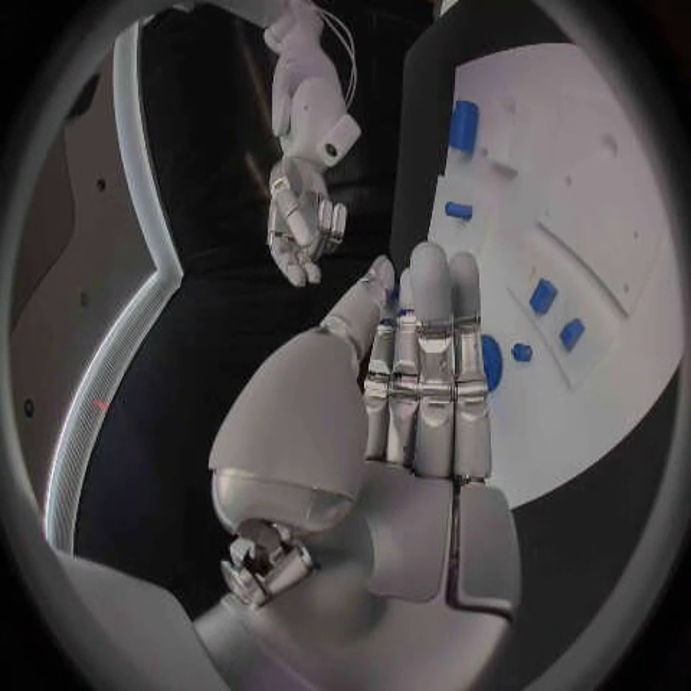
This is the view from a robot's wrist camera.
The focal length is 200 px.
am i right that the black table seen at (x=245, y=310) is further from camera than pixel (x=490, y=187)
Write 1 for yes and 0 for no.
1
